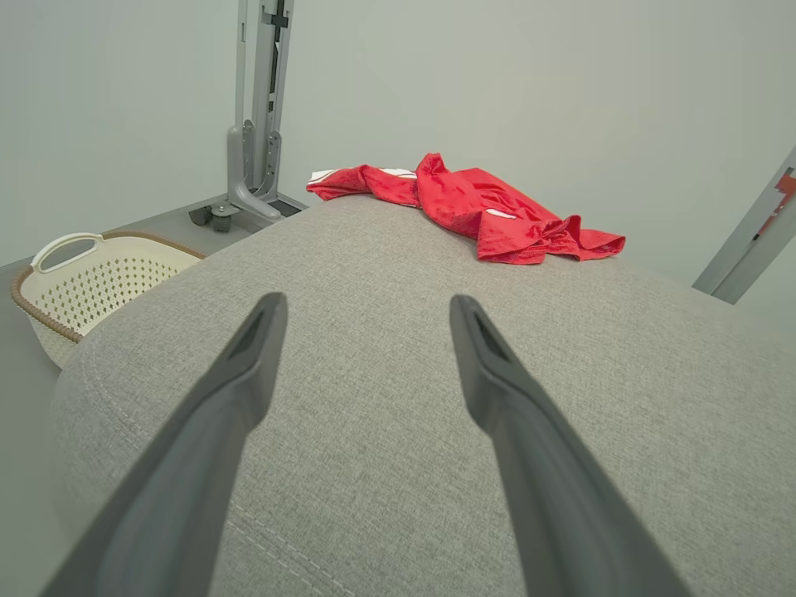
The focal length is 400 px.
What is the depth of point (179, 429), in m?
0.068
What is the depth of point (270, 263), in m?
0.339
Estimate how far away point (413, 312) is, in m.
0.308
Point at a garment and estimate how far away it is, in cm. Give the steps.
Position in the image: (464, 191)
Opposite edges: (357, 167), (595, 258)
Apparent size = sqrt((595 - 357)^2 + (258 - 167)^2) = 255 px
Actual size: about 29.7 cm
Distance from the camera = focal length * actual size / apparent size = 400 * 29.7 / 255 = 46.6 cm
